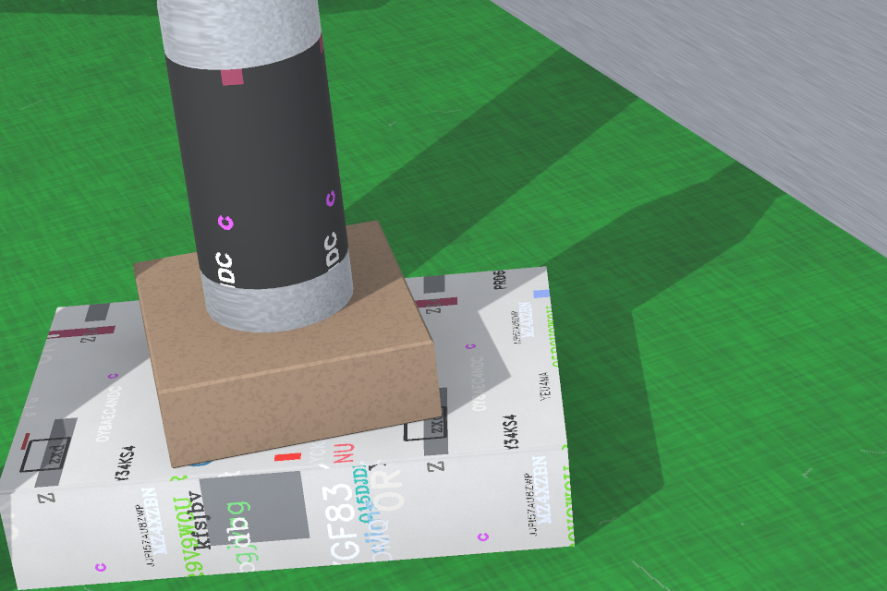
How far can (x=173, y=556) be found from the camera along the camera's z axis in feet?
2.051

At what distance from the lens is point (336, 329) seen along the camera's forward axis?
628mm

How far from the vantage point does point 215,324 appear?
63.7 cm

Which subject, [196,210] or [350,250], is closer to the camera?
[196,210]

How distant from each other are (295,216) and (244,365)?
0.153 feet

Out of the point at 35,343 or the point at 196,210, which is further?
the point at 35,343

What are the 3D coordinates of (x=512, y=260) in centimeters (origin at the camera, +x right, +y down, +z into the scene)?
(2.7, -1.3, 79.6)

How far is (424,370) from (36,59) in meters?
0.487

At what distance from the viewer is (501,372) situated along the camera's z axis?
25.58 inches

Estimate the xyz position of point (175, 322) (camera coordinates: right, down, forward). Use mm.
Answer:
(-83, 8, 641)

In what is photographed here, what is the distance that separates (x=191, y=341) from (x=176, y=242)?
0.214 m

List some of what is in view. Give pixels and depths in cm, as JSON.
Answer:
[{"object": "box", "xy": [289, 369], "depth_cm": 61.0}]

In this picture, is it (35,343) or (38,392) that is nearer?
(38,392)

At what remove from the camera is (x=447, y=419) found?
62.7 centimetres

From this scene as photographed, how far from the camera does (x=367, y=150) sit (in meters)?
0.903

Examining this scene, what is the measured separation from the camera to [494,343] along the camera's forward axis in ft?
2.186

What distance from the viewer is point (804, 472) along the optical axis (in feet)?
2.129

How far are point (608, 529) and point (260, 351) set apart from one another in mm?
119
